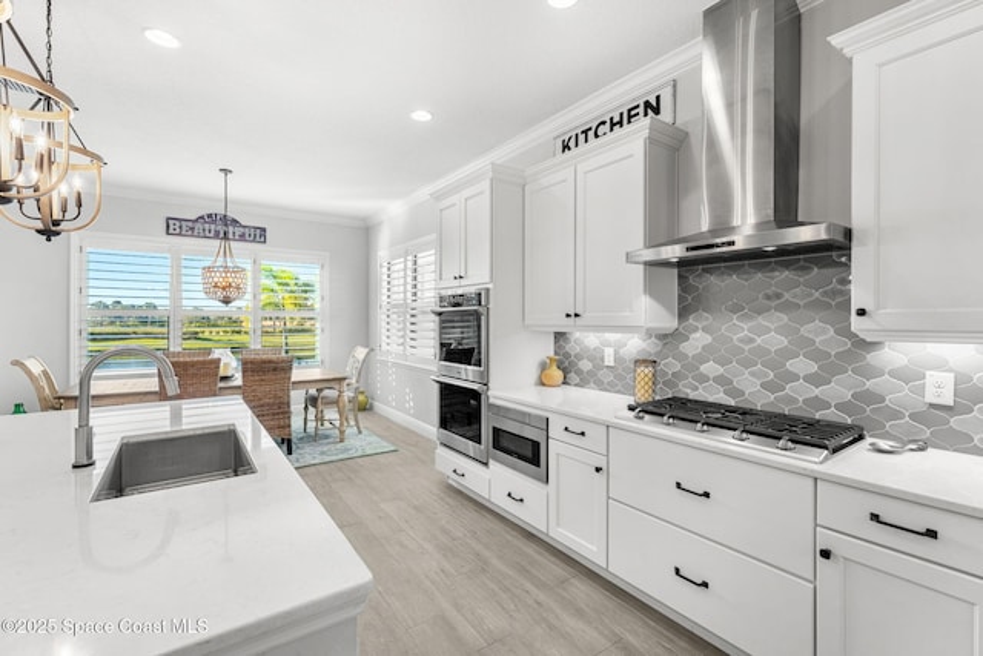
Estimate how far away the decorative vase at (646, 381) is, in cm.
267.6
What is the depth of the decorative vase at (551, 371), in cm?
333.4
